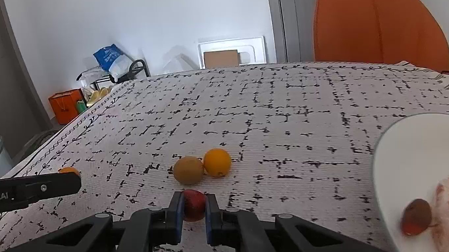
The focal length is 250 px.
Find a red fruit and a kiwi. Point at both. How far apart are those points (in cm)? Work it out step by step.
Red fruit: at (194, 199), depth ≈ 12.5 cm
Kiwi: at (188, 169), depth ≈ 21.0 cm
Gap in the image plane ≈ 0.8 cm
Depth gap = 21.0 - 12.5 = 8.5 cm
Total distance = √(gap in the image plane² + depth gap²) = √(0.8² + 8.5²) = 8.5 cm
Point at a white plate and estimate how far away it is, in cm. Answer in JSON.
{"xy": [404, 160], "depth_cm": 14.4}
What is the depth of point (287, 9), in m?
1.323
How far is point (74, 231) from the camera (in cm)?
7.5
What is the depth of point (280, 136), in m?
0.240
